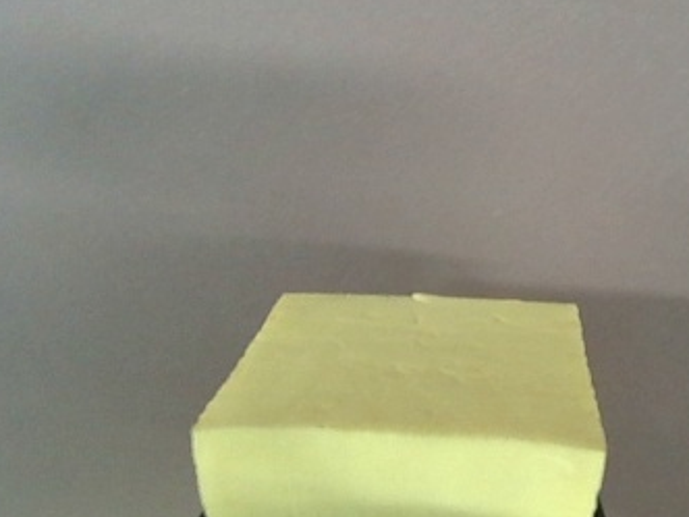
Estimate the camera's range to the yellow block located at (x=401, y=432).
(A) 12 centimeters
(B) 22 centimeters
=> (A) 12 centimeters
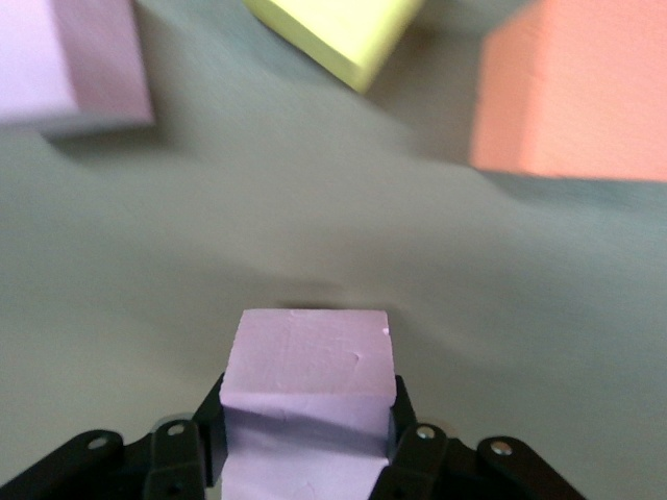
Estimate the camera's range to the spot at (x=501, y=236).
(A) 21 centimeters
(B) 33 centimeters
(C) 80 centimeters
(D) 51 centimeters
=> (A) 21 centimeters
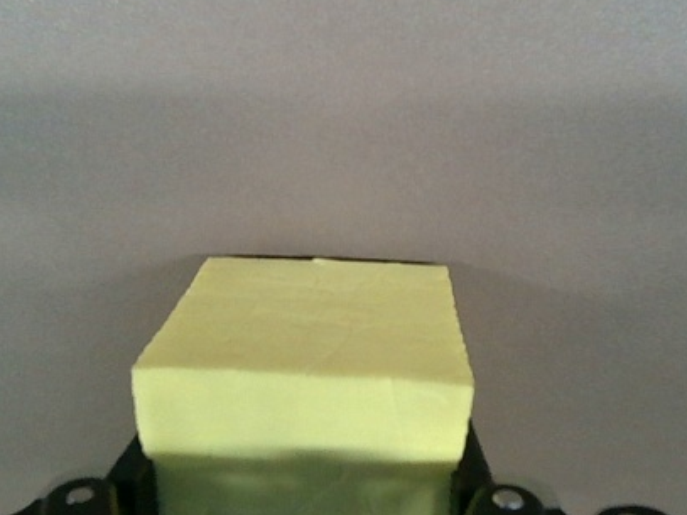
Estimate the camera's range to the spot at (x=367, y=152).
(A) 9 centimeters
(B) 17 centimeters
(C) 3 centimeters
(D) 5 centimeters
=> (B) 17 centimeters
